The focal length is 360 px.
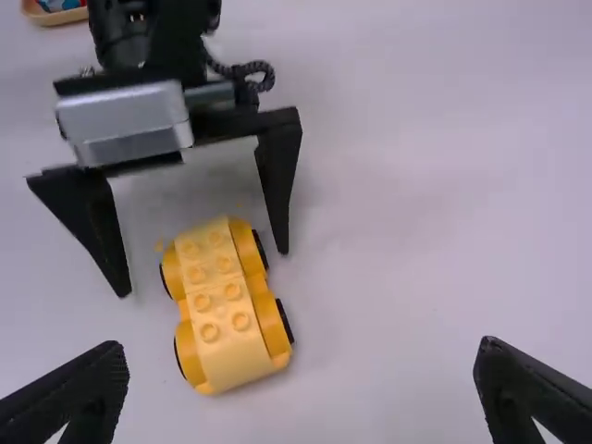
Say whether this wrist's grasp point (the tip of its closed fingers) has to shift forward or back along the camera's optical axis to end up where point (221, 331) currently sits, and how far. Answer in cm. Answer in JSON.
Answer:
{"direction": "forward", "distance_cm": 8.5}

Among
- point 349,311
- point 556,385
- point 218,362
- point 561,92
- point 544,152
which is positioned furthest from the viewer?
point 561,92

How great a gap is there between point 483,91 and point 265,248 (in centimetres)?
22.8

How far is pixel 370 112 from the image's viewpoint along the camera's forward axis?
298 mm

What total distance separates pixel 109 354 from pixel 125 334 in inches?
5.88

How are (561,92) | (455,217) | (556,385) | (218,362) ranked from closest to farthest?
(556,385) → (218,362) → (455,217) → (561,92)

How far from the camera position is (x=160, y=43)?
0.165 m

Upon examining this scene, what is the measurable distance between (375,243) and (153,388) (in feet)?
0.523

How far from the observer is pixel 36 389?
0.221 feet

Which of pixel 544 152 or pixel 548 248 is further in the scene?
pixel 544 152

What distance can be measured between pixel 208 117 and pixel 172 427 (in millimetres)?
167

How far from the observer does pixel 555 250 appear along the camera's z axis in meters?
0.231

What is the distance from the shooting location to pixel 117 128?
0.143 meters

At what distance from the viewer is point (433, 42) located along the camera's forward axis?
13.34 inches

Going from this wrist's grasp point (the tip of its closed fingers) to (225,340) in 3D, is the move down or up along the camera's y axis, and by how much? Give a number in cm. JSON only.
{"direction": "down", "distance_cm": 2.1}

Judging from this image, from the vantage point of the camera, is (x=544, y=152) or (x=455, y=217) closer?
(x=455, y=217)

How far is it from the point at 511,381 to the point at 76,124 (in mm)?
163

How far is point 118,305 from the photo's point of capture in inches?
9.03

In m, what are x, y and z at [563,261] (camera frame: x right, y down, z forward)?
(0.168, 0.022, 0.227)

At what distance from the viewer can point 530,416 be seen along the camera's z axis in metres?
0.073

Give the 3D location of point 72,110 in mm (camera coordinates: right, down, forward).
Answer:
(-85, -44, 135)

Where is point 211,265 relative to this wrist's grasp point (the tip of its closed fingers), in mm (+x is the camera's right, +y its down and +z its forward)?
(-47, -13, 102)

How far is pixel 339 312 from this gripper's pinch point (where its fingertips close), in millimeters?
128

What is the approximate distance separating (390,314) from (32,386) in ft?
0.604

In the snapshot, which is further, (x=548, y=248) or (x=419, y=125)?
(x=419, y=125)

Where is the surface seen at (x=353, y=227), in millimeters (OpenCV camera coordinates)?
(38, 1, 247)

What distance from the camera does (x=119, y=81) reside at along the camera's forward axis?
0.136 m
